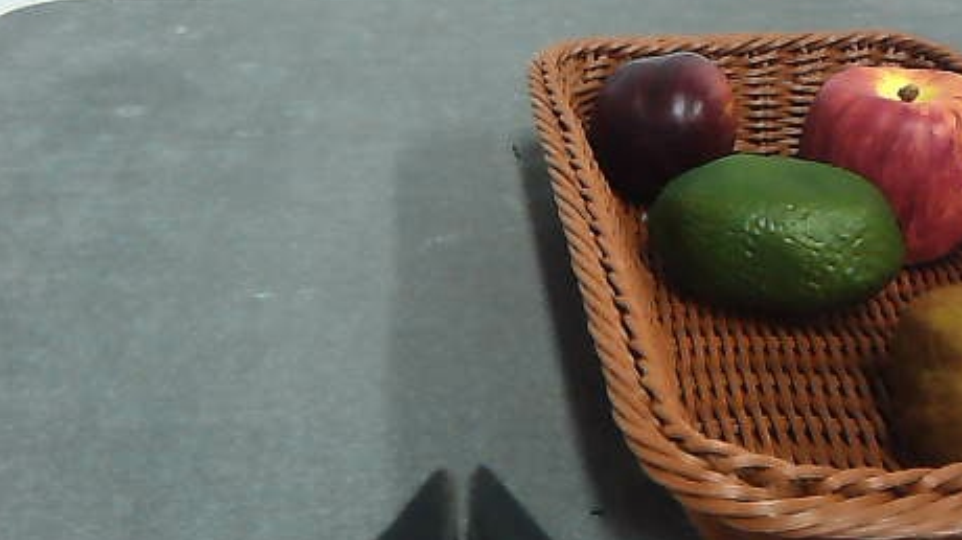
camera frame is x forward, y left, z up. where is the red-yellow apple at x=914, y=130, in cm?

(33.3, -15.8, 4.8)

